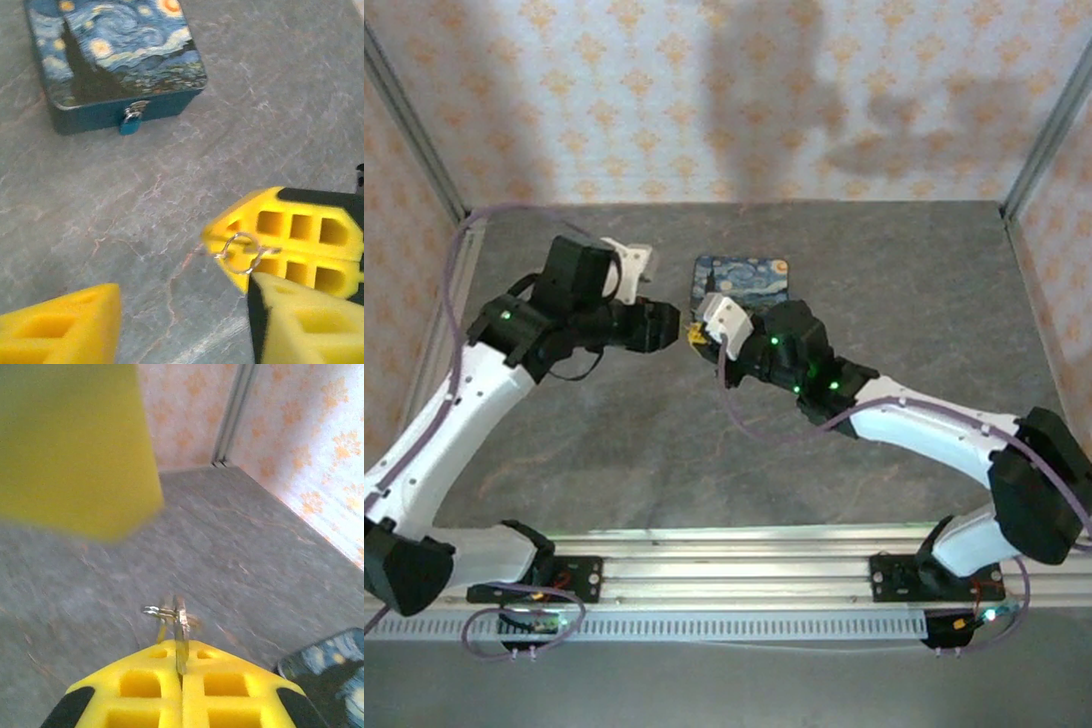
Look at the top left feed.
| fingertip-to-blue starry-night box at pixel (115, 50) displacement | 71 millimetres left / 47 millimetres up / 278 millimetres forward. |
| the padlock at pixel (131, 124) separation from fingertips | 294 millimetres. |
